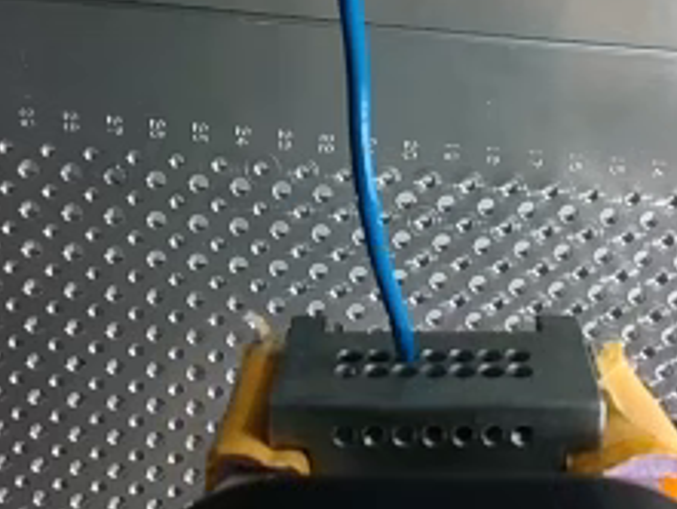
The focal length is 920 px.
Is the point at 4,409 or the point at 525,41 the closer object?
the point at 525,41

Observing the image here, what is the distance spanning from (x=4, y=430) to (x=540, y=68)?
1.089 ft

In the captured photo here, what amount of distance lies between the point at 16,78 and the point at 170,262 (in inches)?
4.32

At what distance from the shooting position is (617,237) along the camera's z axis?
0.444 m

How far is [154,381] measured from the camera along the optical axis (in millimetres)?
486

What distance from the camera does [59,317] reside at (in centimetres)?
47.8

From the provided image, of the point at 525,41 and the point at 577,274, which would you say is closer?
the point at 525,41

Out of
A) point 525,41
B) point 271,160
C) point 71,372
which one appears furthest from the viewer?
point 71,372

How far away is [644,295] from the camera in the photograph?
1.487 ft

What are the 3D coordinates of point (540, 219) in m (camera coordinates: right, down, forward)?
(0.099, -0.017, 0.443)

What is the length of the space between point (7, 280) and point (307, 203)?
0.507ft

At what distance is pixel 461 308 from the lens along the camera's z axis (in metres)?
0.461

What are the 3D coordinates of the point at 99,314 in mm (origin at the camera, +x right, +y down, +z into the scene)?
(-120, 30, 479)

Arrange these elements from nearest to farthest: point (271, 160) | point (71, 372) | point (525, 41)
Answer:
point (525, 41)
point (271, 160)
point (71, 372)

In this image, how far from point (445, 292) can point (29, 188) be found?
20.8 cm

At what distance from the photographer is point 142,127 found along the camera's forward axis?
445mm

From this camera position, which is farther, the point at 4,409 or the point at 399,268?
the point at 4,409

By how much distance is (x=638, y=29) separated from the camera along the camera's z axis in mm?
412

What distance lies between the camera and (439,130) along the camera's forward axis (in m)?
0.434

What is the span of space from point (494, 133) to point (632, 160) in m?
0.068

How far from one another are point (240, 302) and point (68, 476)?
5.40 inches

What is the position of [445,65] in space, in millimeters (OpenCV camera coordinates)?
(50, -87, 424)

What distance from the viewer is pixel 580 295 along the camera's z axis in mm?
454
